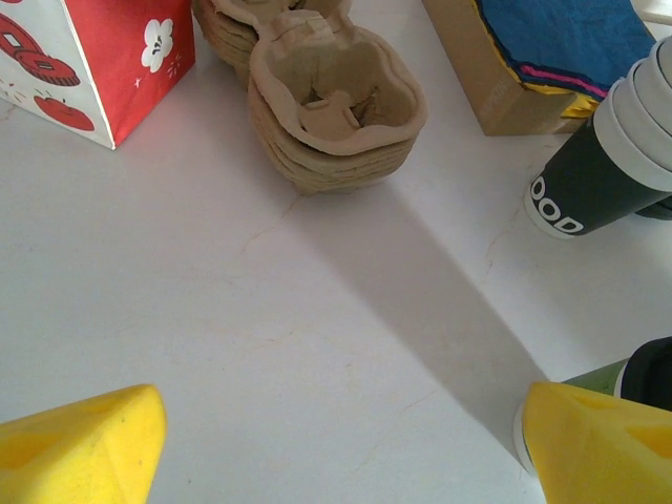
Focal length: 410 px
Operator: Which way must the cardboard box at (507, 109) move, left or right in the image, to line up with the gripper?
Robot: left
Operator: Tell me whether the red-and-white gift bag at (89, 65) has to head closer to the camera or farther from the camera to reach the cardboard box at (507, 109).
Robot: farther
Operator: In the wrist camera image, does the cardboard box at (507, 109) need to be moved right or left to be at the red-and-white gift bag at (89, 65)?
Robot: left
